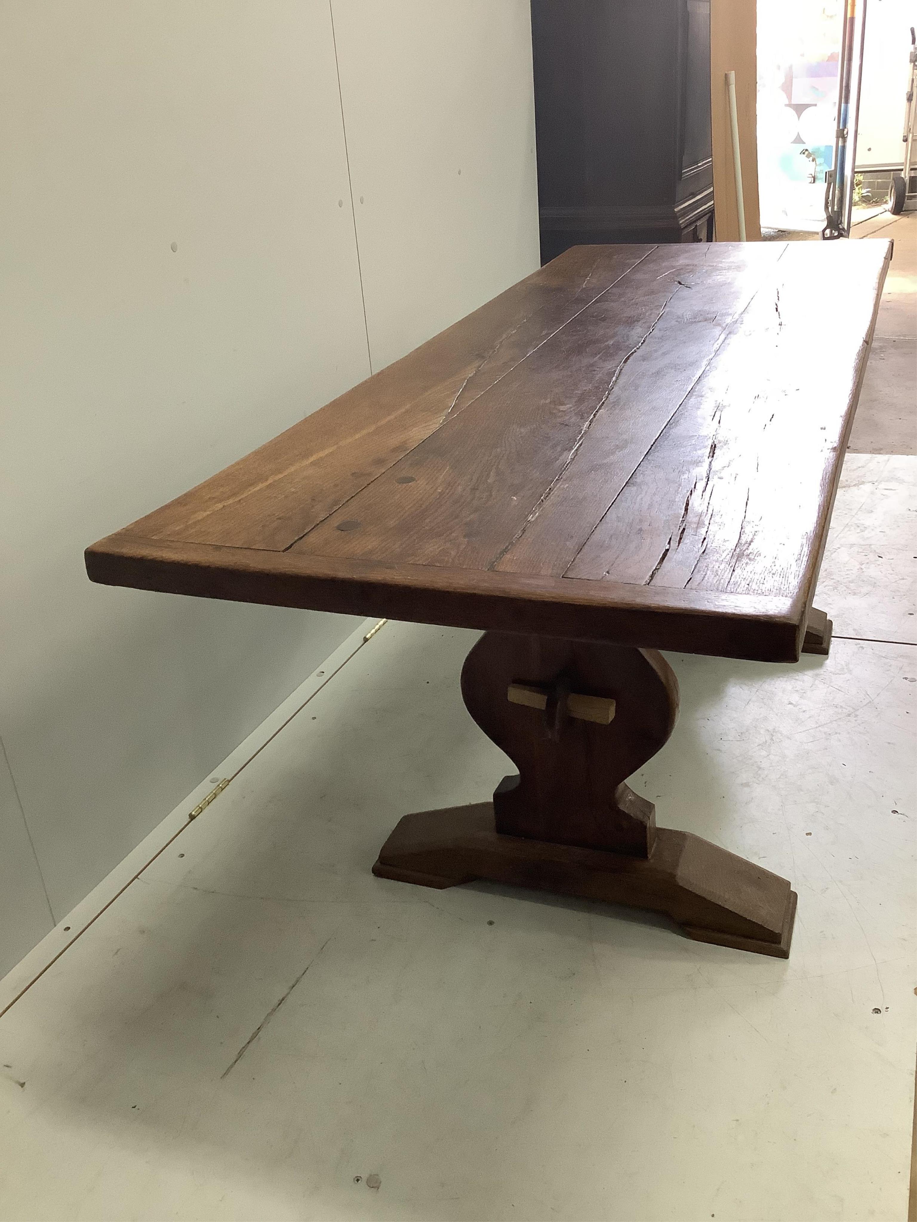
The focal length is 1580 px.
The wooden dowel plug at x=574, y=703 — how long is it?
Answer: 0.14 m
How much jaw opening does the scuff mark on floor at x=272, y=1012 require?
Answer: 0.01 m
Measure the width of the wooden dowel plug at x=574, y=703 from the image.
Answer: 0.03 m
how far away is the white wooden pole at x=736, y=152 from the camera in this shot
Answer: 4.72 m
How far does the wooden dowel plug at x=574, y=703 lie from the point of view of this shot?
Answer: 2.06 m
